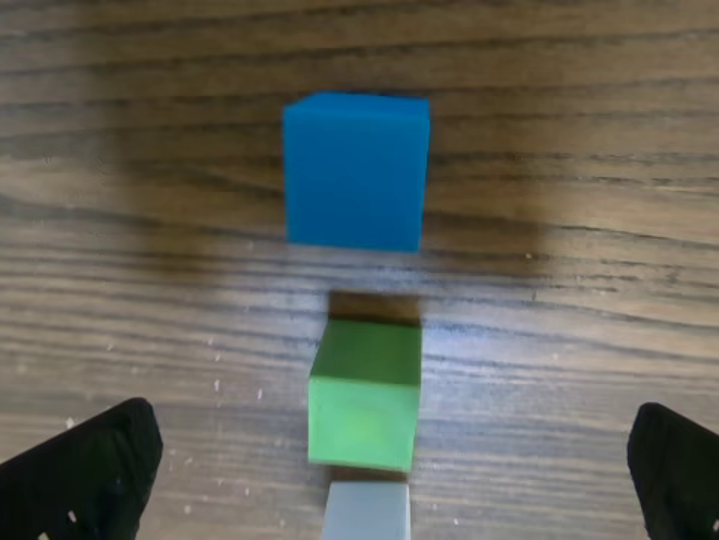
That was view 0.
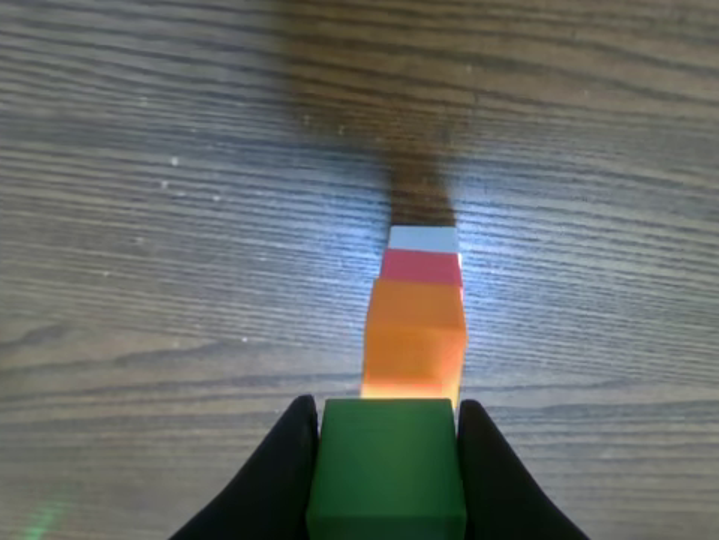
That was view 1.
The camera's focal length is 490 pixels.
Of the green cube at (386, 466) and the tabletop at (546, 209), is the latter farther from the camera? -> Yes
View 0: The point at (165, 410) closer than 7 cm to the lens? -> No
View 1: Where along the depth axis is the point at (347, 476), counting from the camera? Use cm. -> Around 7.6 cm
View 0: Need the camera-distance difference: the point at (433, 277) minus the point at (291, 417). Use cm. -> Around -2.5 cm
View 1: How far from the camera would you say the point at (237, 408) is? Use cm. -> Around 23.7 cm
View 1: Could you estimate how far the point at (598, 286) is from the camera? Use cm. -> Around 19.2 cm
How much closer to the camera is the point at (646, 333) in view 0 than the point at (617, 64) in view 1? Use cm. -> 3.3 cm
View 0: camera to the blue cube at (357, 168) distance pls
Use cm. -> Around 9.2 cm
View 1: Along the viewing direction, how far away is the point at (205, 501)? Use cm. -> Around 26.7 cm
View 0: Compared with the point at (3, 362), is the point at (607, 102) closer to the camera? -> Yes
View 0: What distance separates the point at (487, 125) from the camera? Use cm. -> Around 10.9 cm
